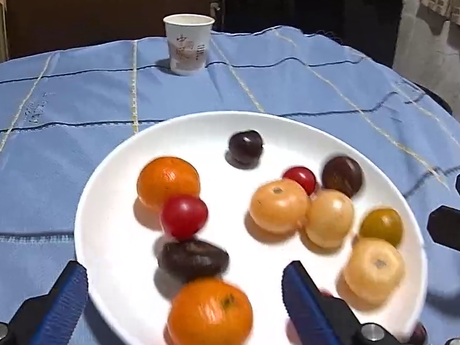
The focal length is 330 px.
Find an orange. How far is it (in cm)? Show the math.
Location: (169, 181)
Opposite edges: (137, 192), (195, 169)
Size in pixels = √((195 − 137)² + (192 − 169)²) = 62 px
True size ≈ 4.4 cm
Depth = focal length × true size / size in pixels = 330 × 4.4 / 62 = 23.4 cm
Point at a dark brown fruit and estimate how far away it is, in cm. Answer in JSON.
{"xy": [341, 173], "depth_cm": 25.6}
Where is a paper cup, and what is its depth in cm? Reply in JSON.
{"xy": [187, 43], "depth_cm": 43.6}
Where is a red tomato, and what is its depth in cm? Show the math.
Location: (185, 214)
Opposite edges: (165, 234), (199, 198)
Size in pixels = √((199 − 165)² + (234 − 198)²) = 50 px
True size ≈ 3.1 cm
Depth = focal length × true size / size in pixels = 330 × 3.1 / 50 = 20.5 cm
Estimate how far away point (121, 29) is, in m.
1.175
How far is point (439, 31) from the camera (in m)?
1.115
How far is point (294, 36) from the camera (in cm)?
61.3
